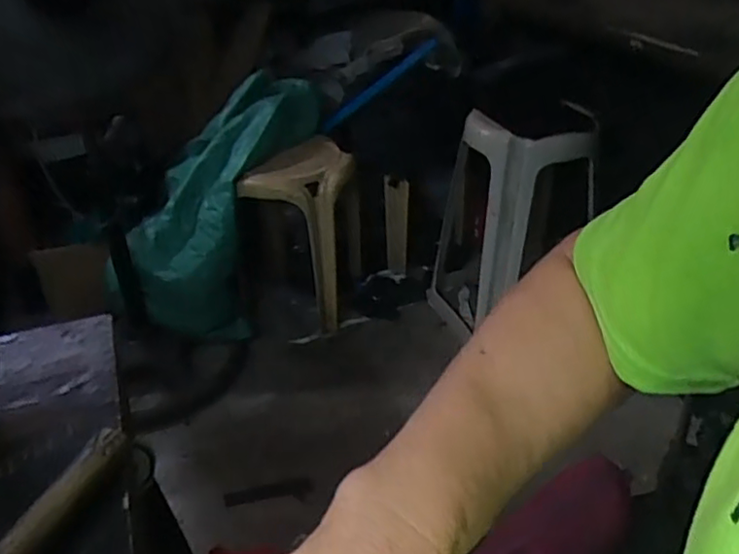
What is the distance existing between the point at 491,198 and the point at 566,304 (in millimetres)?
1093

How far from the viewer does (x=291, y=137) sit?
155.3 cm

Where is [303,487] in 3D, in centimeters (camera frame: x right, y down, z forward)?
(-13.4, 43.0, 129.3)

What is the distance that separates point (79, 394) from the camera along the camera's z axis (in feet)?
1.43

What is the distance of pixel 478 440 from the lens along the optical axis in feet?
0.90

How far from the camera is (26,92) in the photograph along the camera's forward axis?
1460mm

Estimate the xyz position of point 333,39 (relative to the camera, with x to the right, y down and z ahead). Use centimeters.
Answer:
(-11.5, -74.9, 199.4)

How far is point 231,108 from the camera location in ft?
5.31

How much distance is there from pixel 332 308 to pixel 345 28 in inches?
35.81

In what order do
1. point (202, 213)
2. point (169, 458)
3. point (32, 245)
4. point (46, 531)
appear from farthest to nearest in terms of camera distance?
point (32, 245) → point (202, 213) → point (169, 458) → point (46, 531)

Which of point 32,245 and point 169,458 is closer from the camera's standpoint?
point 169,458

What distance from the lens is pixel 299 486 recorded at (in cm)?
129.5

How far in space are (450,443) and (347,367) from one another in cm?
130.3

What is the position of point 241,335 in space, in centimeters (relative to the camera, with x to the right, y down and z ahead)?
(-32.7, 15.0, 161.6)

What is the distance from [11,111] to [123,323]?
0.56 meters

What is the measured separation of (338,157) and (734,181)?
145.7 centimetres

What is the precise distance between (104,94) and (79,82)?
0.06 meters

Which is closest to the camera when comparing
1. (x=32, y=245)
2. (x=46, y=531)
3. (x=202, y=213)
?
(x=46, y=531)

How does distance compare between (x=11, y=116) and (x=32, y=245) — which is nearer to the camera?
(x=11, y=116)

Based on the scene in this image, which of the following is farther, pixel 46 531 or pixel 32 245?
pixel 32 245

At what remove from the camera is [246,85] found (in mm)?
1597

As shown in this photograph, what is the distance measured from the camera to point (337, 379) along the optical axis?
1.54 metres

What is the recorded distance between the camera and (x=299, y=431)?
1.44 m
